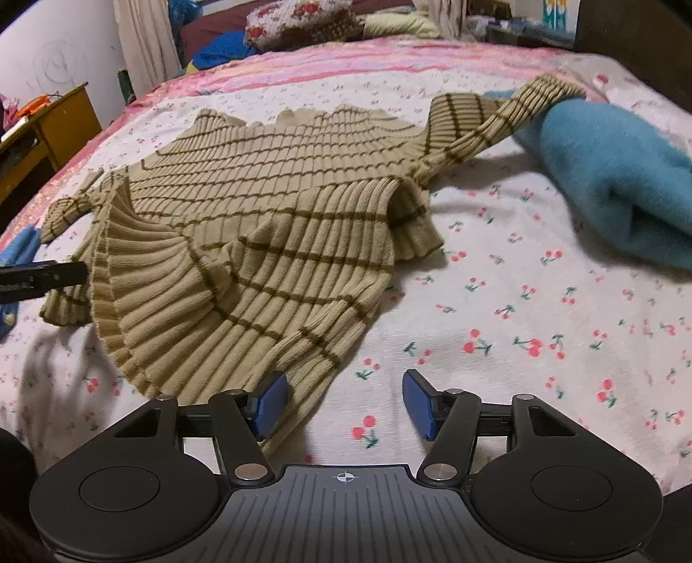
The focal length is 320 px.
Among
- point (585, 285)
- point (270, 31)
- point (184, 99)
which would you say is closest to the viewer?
point (585, 285)

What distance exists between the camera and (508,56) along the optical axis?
688 millimetres

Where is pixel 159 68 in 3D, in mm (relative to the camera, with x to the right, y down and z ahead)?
(-1279, -1573, 1510)

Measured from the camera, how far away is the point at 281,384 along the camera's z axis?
11.8 cm

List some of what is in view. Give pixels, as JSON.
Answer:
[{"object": "teal cloth", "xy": [613, 173]}]

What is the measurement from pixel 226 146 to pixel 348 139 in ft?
0.474

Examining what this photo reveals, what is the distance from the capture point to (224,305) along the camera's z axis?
195 millimetres

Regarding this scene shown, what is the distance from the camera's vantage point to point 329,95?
0.461 m

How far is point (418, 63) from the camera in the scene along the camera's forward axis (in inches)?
22.80

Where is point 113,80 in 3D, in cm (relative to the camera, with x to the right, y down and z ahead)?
(-170.9, -159.2, 147.7)

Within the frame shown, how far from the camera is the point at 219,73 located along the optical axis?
2.629 ft

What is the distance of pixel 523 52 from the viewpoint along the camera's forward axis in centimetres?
77.1

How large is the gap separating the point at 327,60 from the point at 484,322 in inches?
31.89

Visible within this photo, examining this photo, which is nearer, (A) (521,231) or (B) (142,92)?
(A) (521,231)

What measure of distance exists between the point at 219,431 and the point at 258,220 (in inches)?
7.17

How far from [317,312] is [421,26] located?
1707 mm

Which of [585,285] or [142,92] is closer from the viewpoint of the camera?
[585,285]

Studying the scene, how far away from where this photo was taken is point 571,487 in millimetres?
43
